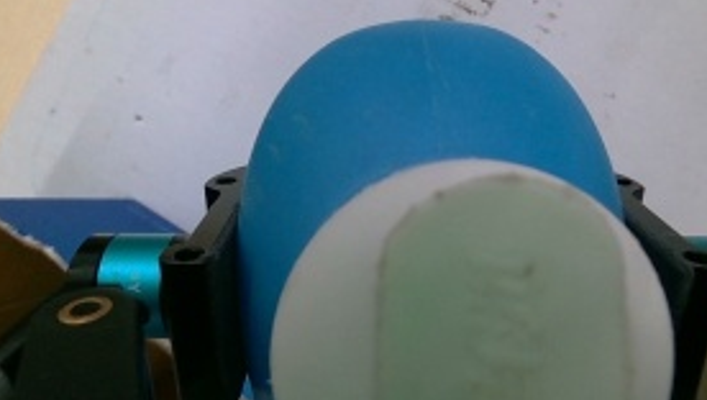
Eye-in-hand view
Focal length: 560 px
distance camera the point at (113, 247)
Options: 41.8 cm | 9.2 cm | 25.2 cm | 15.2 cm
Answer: 9.2 cm
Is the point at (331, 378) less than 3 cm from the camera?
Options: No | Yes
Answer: No
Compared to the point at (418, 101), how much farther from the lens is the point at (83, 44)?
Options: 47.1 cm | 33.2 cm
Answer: 33.2 cm
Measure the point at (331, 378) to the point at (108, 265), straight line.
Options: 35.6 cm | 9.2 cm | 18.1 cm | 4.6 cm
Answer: 4.6 cm
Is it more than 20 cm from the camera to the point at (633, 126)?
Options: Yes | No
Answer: Yes
